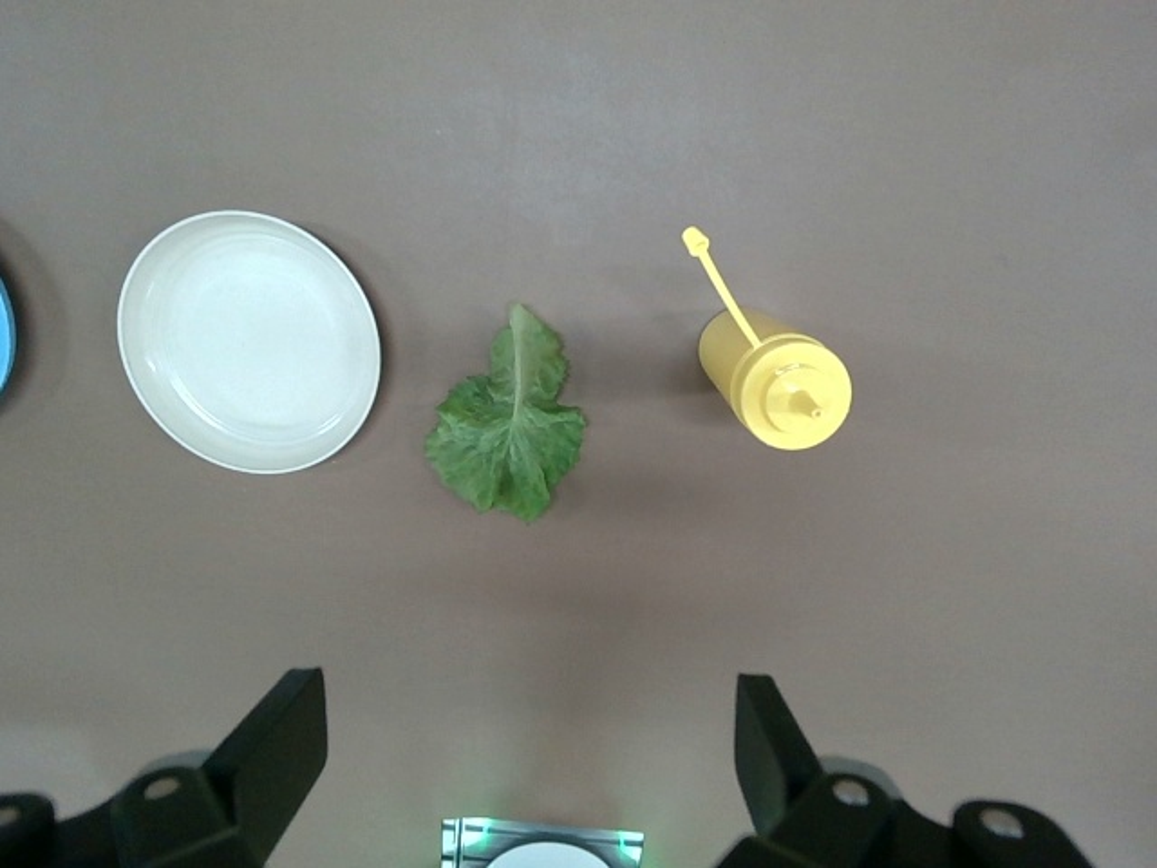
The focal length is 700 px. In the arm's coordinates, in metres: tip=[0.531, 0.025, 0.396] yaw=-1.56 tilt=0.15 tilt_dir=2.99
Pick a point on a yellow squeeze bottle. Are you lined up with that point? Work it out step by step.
Yellow squeeze bottle: at (785, 384)
Where the gripper would land: (575, 380)
Error right in the picture ≈ 0.117 m
Error up in the picture ≈ 0.029 m
Picture right, in the arm's axes = (cos(yaw), sin(yaw)) = (cos(-1.56), sin(-1.56)) = (0.011, -1.000)
Picture up, in the arm's axes = (-sin(yaw), cos(yaw)) = (1.000, 0.011)
Move = error right · picture right + error up · picture up = 0.117 · (0.011, -1.000) + 0.029 · (1.000, 0.011) = (0.030, -0.117) m
New position = tip + move = (0.531, 0.025) + (0.030, -0.117) = (0.561, -0.092) m
Distance to move = √(0.030² + (-0.117)²) = 0.121 m
Lined up (within 0.02 m)? 0.121 ≥ 0.02, so no
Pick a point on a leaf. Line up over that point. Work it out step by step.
Leaf: at (503, 443)
Where the gripper would land: (575, 380)
Error right in the picture ≈ -0.056 m
Error up in the picture ≈ -0.045 m
Picture right, in the arm's axes = (cos(yaw), sin(yaw)) = (cos(-1.56), sin(-1.56)) = (0.011, -1.000)
Picture up, in the arm's axes = (-sin(yaw), cos(yaw)) = (1.000, 0.011)
Move = error right · picture right + error up · picture up = -0.056 · (0.011, -1.000) + (-0.045) · (1.000, 0.011) = (-0.046, 0.056) m
New position = tip + move = (0.531, 0.025) + (-0.046, 0.056) = (0.485, 0.081) m
Distance to move = √((-0.046)² + 0.056²) = 0.072 m
Lined up before moving (within 0.02 m)? 0.072 ≥ 0.02, so no
